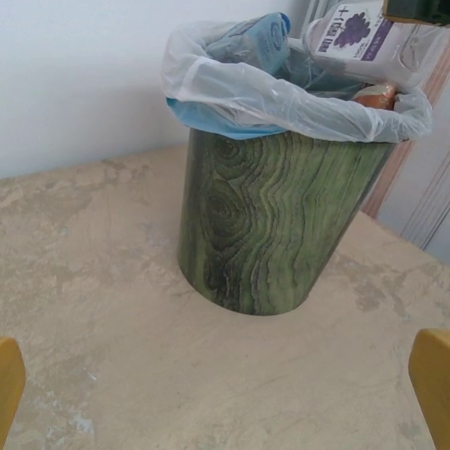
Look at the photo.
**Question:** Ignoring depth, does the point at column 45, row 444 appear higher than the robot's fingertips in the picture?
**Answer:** no

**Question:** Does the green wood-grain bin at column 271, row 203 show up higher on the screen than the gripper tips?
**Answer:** yes

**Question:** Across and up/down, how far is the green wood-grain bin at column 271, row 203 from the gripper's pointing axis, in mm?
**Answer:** right: 55, then down: 84

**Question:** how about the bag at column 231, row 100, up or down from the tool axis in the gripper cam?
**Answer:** up

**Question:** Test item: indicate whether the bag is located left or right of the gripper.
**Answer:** right

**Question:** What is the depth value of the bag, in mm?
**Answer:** 298

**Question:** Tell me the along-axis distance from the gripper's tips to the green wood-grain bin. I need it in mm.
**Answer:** 260

